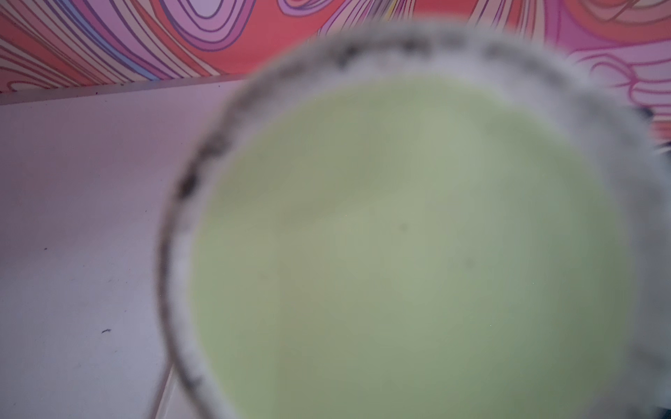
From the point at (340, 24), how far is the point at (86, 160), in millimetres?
626 mm
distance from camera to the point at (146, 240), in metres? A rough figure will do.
0.33 m
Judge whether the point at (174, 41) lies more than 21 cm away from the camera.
Yep
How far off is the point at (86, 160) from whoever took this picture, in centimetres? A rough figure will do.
33 cm
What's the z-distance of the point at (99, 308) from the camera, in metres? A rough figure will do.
0.28 m
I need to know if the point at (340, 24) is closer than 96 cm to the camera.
Yep
